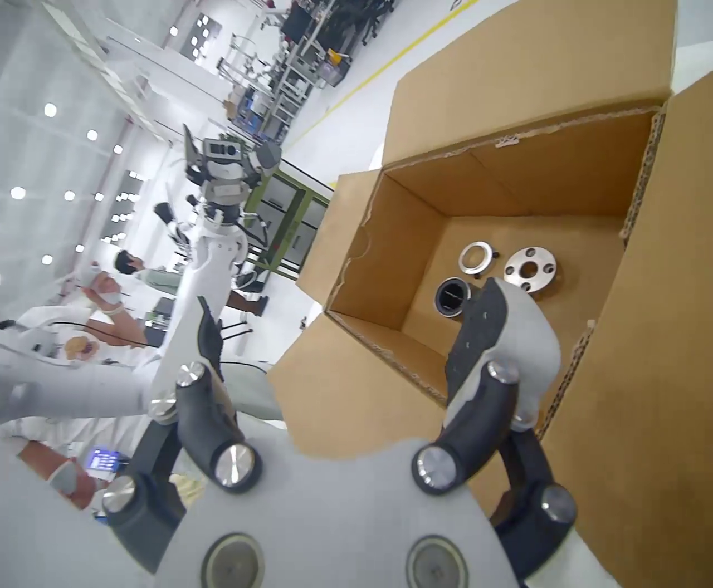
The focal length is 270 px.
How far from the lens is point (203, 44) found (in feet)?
15.487

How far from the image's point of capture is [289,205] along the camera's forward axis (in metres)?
1.867

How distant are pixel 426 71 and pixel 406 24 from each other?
317.1cm

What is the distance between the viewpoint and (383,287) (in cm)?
43.5

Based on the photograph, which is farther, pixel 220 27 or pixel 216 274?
pixel 220 27

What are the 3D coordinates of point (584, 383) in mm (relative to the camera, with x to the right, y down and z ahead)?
(122, 52, 128)

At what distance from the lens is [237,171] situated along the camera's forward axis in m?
0.425

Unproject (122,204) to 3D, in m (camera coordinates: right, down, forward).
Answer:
(-4.555, -1.608, 5.165)

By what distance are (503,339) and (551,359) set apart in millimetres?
15

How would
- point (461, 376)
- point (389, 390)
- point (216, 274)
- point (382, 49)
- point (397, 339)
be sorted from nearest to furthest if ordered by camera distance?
point (461, 376) → point (389, 390) → point (397, 339) → point (216, 274) → point (382, 49)

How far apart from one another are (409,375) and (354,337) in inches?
3.96

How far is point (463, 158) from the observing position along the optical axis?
28.2 cm

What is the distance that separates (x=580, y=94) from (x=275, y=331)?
261.4cm

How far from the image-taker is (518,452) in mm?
72

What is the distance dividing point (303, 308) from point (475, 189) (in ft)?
6.719

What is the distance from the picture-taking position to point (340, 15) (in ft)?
10.733

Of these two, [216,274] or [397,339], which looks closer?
[397,339]

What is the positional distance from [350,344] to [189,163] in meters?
0.340

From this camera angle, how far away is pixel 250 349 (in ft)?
9.479

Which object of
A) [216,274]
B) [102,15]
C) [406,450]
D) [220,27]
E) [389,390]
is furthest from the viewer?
[220,27]

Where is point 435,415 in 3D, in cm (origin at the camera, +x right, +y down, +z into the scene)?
(6.5, 9.8, 19.3)

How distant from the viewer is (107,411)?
57.2 cm

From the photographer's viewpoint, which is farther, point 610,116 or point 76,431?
point 76,431
